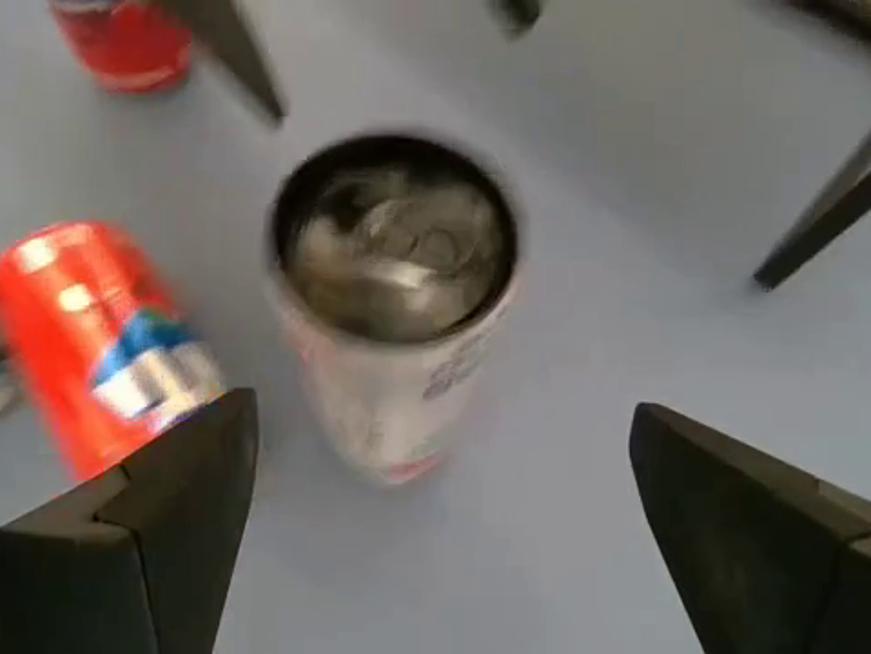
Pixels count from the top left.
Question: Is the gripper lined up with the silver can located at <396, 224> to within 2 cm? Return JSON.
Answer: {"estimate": false}

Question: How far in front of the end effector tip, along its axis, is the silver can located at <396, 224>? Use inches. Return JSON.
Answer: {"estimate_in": 1.2}

